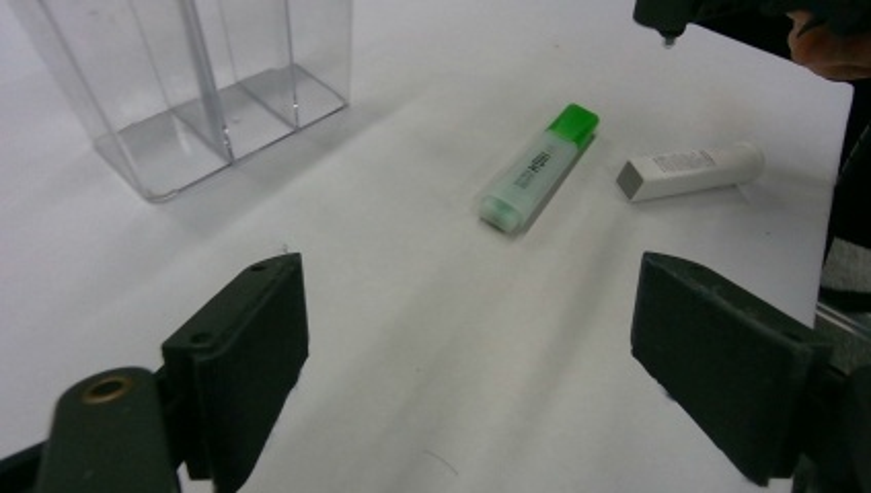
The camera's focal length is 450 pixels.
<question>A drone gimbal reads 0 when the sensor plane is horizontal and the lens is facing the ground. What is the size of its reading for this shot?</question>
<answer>approximately 38 deg</answer>
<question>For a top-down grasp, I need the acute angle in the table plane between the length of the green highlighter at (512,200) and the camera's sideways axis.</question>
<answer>approximately 55 deg</answer>
